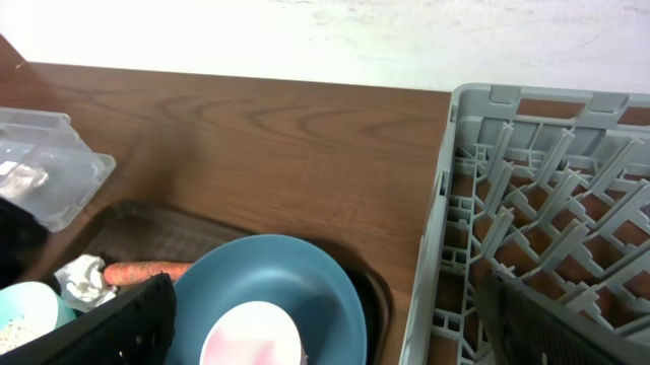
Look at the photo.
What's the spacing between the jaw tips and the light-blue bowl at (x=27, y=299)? 15.9 inches
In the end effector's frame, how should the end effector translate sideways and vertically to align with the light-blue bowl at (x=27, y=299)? left 12.2 inches / down 7.2 inches
